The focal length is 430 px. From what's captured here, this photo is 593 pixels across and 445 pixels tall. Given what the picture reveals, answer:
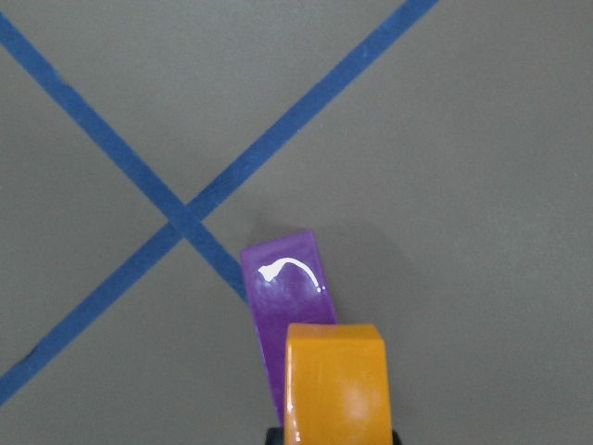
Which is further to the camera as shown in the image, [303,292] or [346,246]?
[346,246]

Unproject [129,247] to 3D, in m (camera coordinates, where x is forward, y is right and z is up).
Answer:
(0.192, -0.075, -0.012)

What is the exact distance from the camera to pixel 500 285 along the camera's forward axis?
0.189 meters

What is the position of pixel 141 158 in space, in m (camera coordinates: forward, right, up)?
(0.191, -0.070, 0.028)

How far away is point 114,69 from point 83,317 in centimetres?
11.2

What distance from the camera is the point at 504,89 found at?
0.187 m

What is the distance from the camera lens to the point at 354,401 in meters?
0.128

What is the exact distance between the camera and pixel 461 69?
7.37 inches

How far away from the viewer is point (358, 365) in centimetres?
13.1

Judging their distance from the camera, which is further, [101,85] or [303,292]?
[101,85]

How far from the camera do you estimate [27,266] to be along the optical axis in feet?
0.632

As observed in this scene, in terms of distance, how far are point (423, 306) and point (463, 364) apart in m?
0.032

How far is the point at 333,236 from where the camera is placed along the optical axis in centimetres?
19.0

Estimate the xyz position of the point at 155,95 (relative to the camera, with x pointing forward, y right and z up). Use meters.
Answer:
(0.190, -0.063, 0.055)

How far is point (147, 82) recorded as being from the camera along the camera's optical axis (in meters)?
0.190

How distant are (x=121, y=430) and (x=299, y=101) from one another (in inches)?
6.63

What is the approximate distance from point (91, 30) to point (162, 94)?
43mm

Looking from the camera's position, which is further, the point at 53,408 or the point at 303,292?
the point at 53,408

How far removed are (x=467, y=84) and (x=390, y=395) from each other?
0.465 feet

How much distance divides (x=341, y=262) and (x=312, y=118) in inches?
2.57

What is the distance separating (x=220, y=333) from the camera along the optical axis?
0.192 m
